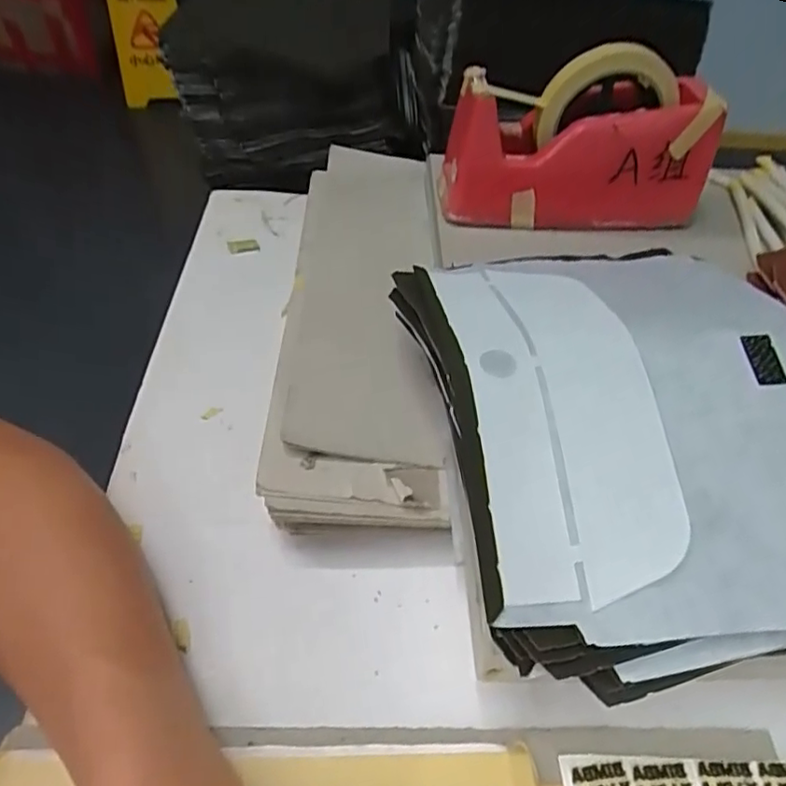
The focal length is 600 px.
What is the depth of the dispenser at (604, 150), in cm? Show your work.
Opposite edges: (449, 134), (721, 134)
Real span ~ 21.2 cm
Apparent span = 721 - 449 = 272 px
Distance = focal length * real span / apparent span = 600 * 21.2 / 272 = 46.8 cm
